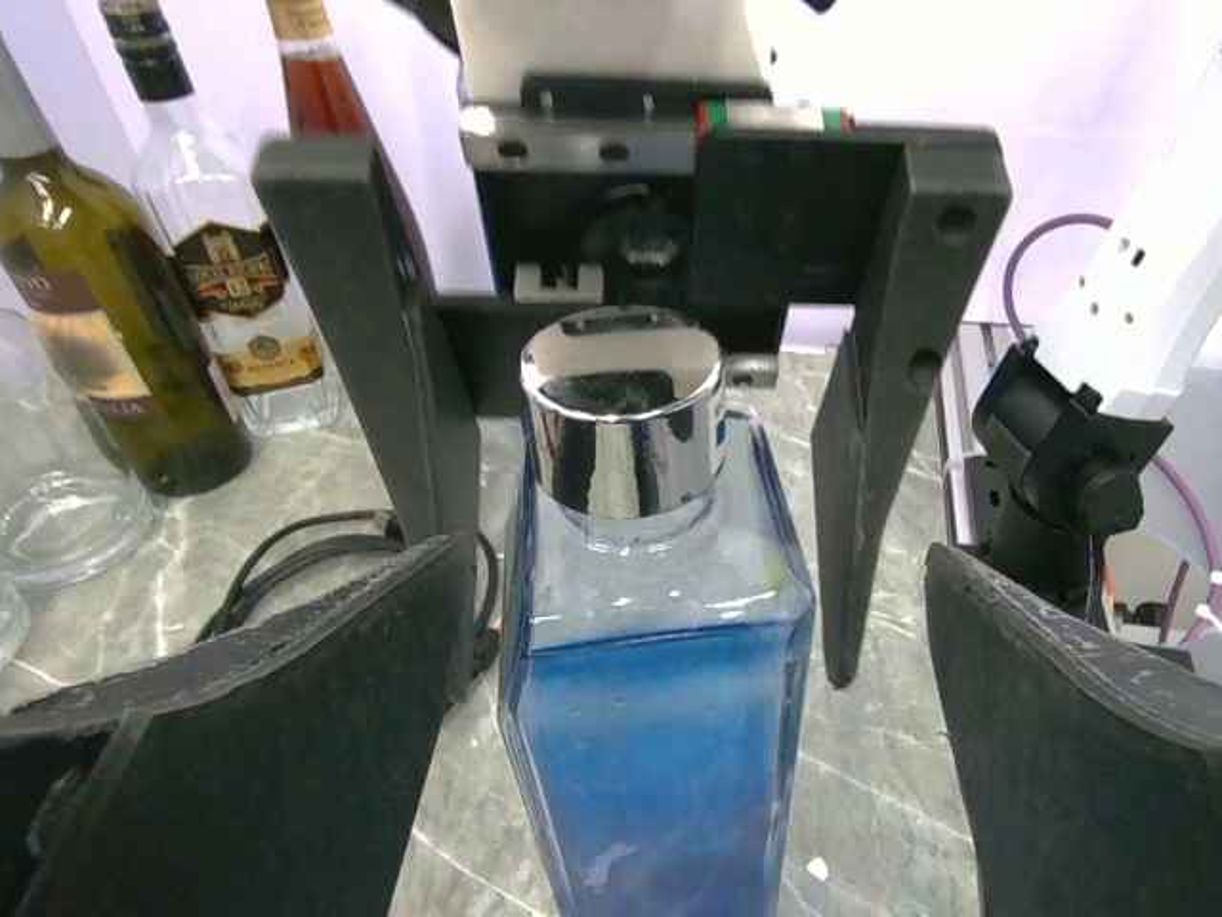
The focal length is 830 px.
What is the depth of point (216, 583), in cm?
49.7
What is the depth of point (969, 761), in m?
0.12
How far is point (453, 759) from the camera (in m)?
0.41
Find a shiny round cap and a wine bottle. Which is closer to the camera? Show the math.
Shiny round cap: at (623, 363), depth ≈ 13.9 cm
Wine bottle: at (189, 182), depth ≈ 48.3 cm
Depths: 13.9 < 48.3
Closer: shiny round cap
